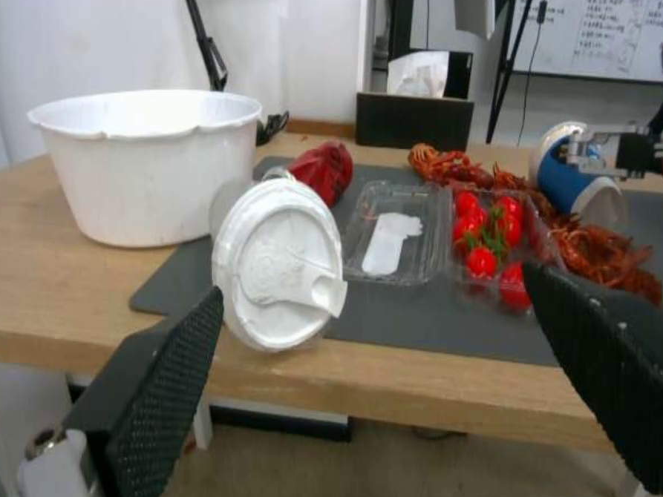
* **the spot at (266, 96) camera depth:** 33 inches
* **the spot at (105, 261) camera range:** 14 inches
* **farther from camera (the spot at (442, 496) vs the spot at (338, 17)):** the spot at (442, 496)
